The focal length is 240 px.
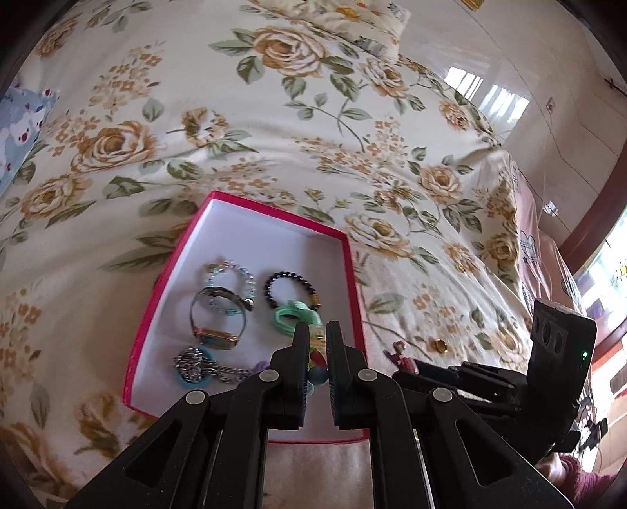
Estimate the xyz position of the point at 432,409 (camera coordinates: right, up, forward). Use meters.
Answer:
(0.036, -0.044, 0.060)

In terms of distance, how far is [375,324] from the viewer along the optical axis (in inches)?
11.97

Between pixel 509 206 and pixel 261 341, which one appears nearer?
pixel 261 341

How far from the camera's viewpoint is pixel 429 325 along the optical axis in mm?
341

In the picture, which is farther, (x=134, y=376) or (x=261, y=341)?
(x=261, y=341)

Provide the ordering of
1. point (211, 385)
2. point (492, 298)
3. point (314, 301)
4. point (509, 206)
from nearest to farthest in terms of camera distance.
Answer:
point (211, 385), point (314, 301), point (492, 298), point (509, 206)

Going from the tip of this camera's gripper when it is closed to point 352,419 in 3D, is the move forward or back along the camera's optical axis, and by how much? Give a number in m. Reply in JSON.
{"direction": "back", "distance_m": 0.065}

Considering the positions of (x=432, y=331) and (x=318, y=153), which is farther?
(x=318, y=153)

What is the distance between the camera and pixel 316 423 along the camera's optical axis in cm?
19.0

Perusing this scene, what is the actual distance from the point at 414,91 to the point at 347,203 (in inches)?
16.56

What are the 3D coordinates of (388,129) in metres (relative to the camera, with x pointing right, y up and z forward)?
(0.184, 0.367, 0.540)

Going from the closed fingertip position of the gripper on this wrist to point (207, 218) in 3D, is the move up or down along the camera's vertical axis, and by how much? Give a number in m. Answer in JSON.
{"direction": "up", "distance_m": 0.103}

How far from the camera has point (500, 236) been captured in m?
0.647

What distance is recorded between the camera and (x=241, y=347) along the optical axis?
0.214 m

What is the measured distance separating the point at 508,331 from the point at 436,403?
21.63 inches

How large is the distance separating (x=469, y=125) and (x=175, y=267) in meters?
0.930

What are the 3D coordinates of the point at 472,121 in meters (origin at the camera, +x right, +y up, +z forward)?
(0.569, 0.546, 0.634)

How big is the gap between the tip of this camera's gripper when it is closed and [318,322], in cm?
12.1

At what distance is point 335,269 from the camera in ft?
1.118

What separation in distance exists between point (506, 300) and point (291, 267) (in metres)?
0.619

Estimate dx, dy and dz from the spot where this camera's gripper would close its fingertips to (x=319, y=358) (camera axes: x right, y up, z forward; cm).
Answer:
(0.1, -0.9, -1.7)

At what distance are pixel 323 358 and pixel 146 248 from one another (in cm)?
24.1

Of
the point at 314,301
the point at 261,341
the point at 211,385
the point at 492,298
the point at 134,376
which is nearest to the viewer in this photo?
the point at 134,376

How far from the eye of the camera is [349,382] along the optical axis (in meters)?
0.077

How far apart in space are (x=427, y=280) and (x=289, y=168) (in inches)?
13.56

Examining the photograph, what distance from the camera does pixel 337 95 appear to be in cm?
44.8

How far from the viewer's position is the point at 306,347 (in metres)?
0.099
